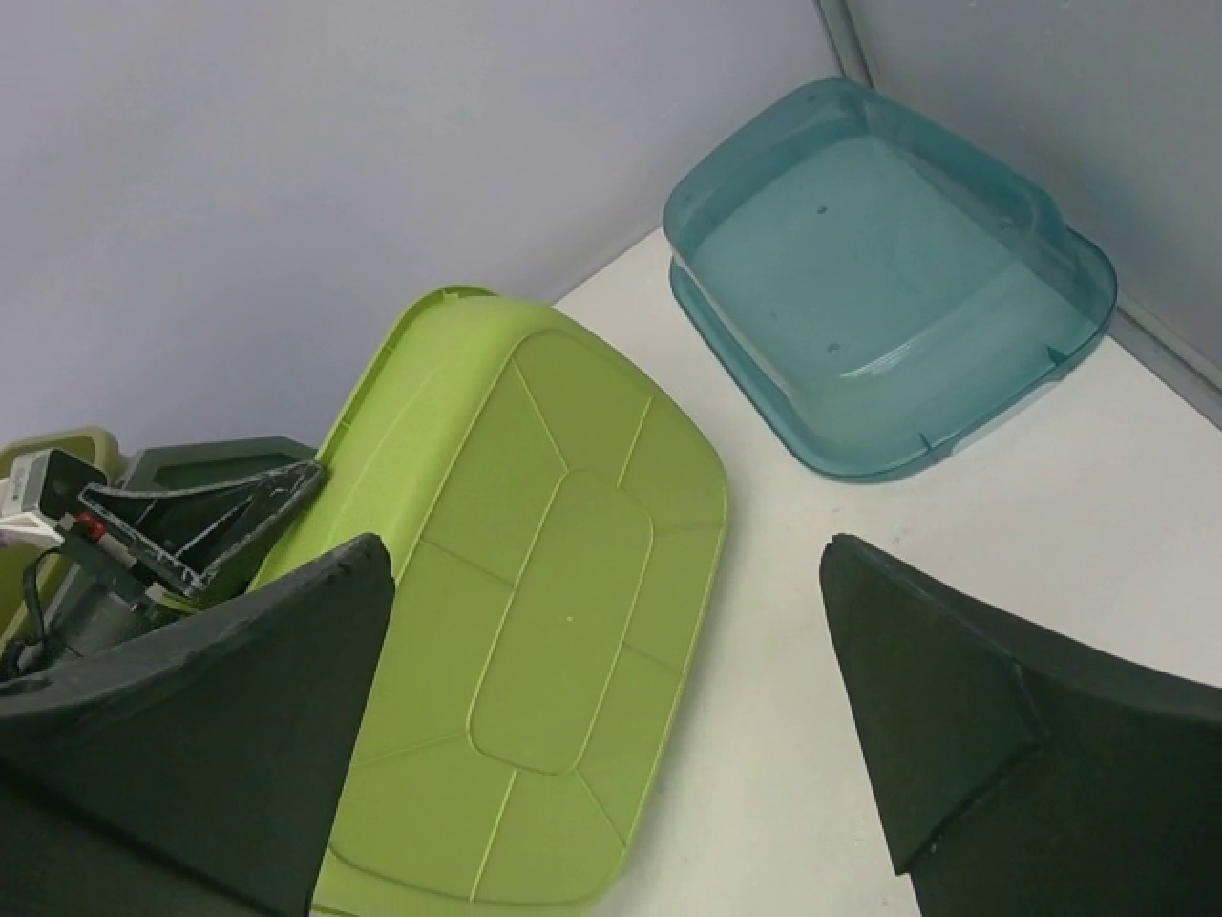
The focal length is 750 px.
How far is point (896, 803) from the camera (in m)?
0.113
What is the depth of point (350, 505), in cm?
35.9
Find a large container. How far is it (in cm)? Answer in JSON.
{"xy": [884, 285], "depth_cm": 56.8}
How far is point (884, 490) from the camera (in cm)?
51.1
